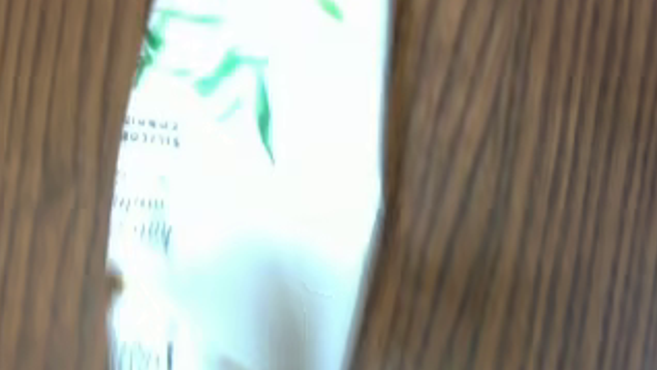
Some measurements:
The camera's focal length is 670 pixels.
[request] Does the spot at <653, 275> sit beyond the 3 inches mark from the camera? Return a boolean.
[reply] True
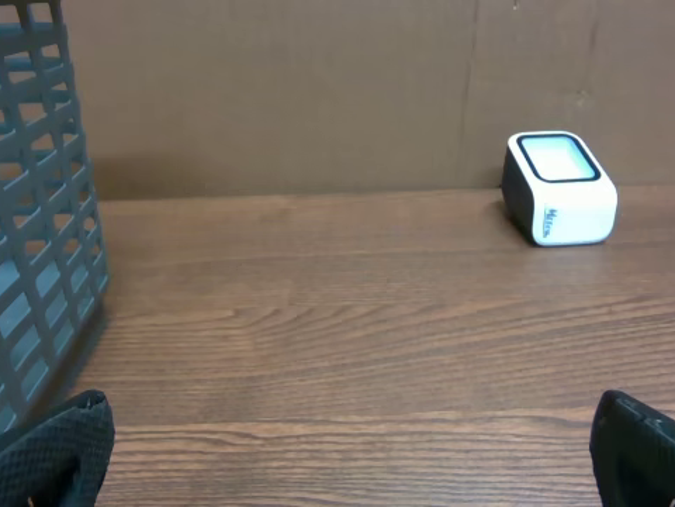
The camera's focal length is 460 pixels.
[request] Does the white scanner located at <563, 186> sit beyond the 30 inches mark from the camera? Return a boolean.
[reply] False
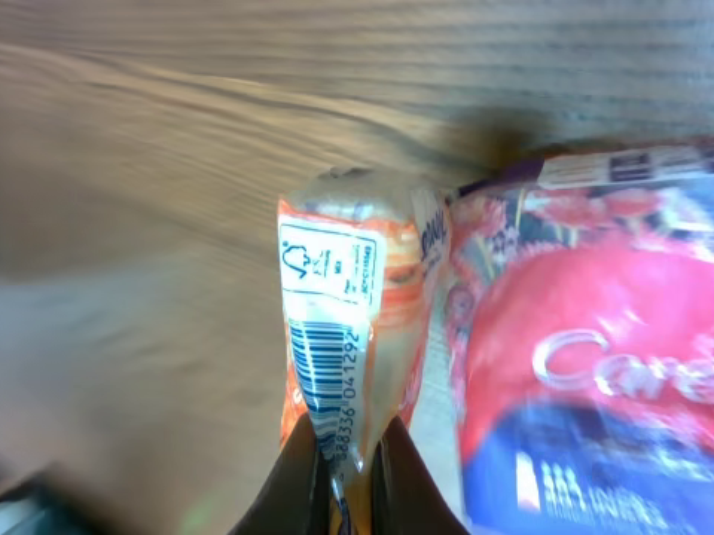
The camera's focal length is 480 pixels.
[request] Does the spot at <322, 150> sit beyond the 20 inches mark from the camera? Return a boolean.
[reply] False
